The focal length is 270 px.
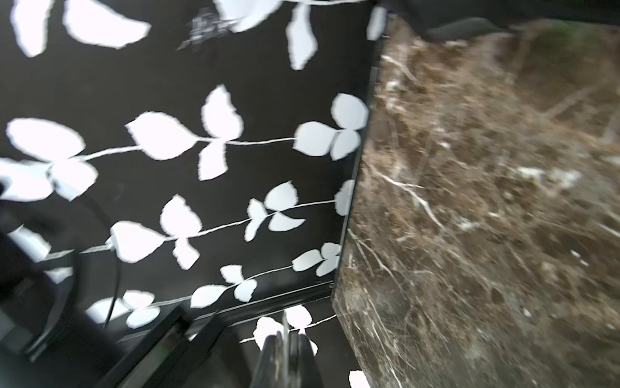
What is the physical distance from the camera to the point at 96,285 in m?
0.552

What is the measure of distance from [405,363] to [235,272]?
0.432m

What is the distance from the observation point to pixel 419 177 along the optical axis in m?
0.393

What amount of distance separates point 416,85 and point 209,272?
0.588 meters

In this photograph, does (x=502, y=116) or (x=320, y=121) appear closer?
(x=502, y=116)

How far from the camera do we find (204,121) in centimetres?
45.7

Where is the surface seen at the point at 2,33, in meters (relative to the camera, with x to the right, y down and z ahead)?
(-0.390, -0.190, 0.303)

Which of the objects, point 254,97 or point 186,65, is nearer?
point 186,65

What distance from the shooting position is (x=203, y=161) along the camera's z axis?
1.624 ft

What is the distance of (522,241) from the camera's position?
0.280 meters

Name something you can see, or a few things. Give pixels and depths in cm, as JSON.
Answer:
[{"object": "thin metal strip", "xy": [285, 334], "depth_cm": 9.1}]

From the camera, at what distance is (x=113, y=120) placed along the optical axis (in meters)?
0.400

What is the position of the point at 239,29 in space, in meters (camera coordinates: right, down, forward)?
(-0.111, -0.240, 0.406)

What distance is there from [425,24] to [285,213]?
512 mm

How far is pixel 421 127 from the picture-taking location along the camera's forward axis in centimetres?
37.5

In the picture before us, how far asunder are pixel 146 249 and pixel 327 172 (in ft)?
1.424

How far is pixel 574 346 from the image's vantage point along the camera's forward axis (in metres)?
0.253
